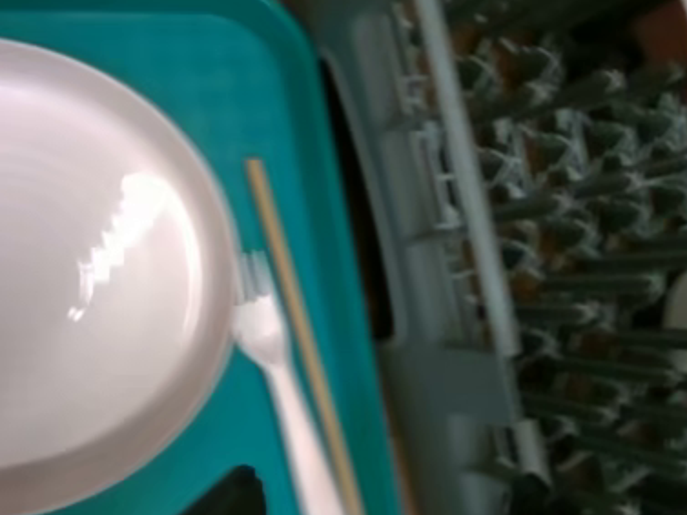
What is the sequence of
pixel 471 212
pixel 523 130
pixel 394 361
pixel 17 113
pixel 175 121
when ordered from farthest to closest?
pixel 523 130 > pixel 394 361 > pixel 175 121 > pixel 17 113 > pixel 471 212

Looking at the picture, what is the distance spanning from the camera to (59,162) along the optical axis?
0.867ft

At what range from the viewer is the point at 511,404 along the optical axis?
0.791ft

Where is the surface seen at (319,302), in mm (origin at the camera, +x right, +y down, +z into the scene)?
(-12, 24, 313)

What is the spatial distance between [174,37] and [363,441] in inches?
8.81

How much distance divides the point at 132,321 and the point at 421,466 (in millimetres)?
166

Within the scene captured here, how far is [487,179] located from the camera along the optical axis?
1.131 ft

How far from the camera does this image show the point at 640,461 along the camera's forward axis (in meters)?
0.327

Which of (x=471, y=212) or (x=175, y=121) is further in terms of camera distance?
(x=175, y=121)

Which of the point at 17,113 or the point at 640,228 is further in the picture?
the point at 640,228

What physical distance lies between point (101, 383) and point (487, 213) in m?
0.182

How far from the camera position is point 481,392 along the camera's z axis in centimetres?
25.5

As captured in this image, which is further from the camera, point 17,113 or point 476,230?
point 17,113

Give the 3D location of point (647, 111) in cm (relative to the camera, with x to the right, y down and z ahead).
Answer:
(21.3, -10.2, 40.2)

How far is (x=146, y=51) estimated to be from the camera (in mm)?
285

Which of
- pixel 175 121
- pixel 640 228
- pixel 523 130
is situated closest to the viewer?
pixel 175 121

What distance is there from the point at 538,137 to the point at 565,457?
0.205m

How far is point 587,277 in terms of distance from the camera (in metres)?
0.339

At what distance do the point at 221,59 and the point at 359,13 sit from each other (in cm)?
7.5

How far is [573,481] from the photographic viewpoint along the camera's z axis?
33.6 centimetres

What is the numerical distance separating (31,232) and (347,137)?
152 millimetres

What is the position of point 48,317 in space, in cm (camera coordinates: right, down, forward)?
(-12.5, 2.6, 25.9)

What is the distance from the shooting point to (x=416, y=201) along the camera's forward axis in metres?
0.275
